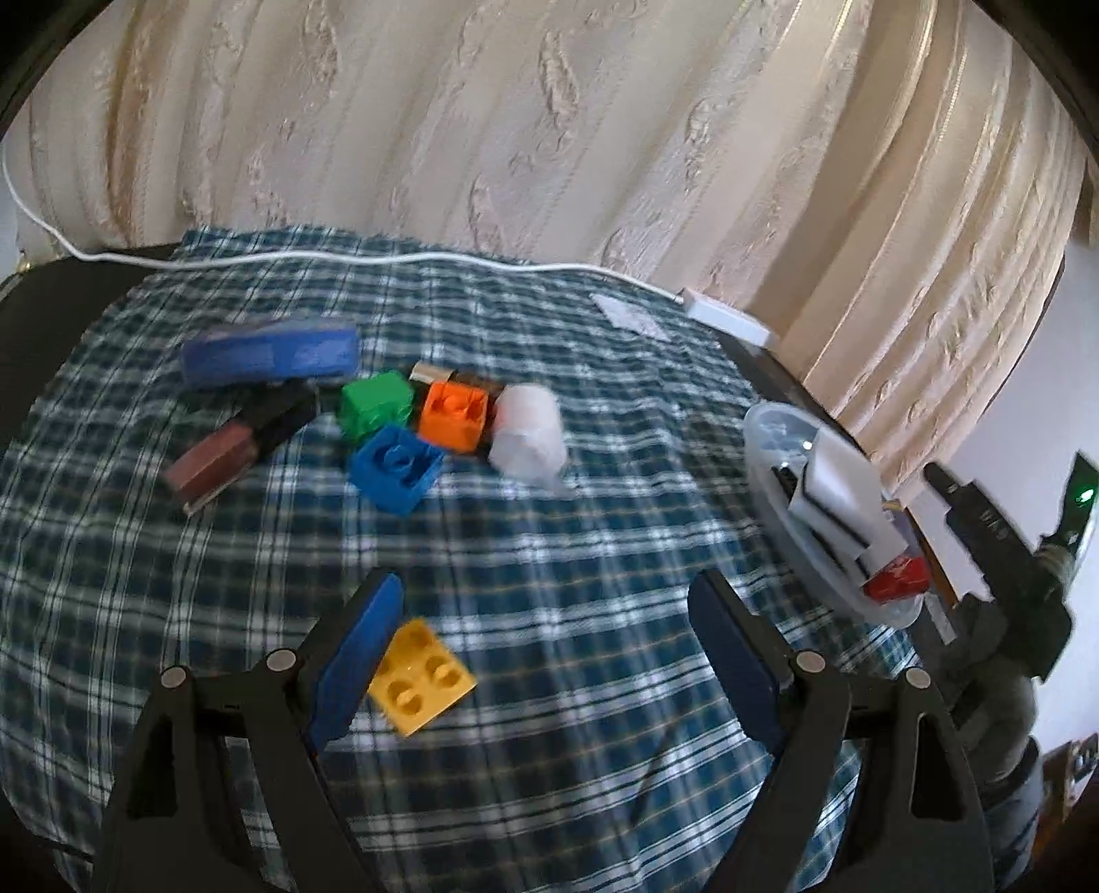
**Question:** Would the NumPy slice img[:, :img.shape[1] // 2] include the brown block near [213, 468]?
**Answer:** yes

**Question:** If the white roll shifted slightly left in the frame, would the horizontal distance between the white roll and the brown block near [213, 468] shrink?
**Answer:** yes

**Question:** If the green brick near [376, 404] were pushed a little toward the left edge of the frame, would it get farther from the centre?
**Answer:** yes

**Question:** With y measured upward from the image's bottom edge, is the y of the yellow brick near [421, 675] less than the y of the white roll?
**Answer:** yes

